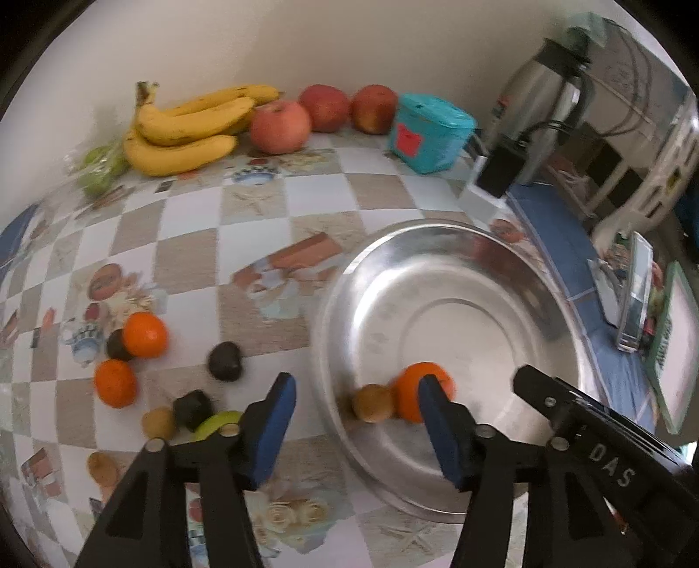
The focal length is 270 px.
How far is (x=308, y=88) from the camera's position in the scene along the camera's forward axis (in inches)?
10.66

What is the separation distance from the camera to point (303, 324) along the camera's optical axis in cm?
19.1

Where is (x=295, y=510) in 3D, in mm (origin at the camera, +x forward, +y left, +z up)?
(133, 37, -130)

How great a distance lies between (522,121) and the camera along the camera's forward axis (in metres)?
0.273

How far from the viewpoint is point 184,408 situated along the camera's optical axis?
5.23 inches

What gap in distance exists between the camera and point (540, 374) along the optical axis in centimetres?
11.9

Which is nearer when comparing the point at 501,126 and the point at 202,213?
the point at 202,213

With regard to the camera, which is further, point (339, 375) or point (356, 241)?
point (356, 241)

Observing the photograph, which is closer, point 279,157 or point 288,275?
point 288,275

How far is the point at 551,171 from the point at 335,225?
53.4 centimetres

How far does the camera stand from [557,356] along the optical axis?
0.637ft

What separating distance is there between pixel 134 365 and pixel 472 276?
11.78 inches

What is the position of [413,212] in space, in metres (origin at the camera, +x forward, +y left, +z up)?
(0.259, -0.061, 0.098)

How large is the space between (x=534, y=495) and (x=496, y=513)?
0.091ft

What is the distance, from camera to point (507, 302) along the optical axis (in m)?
0.226

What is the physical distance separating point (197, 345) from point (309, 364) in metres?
0.085

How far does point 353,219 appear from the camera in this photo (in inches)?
9.45
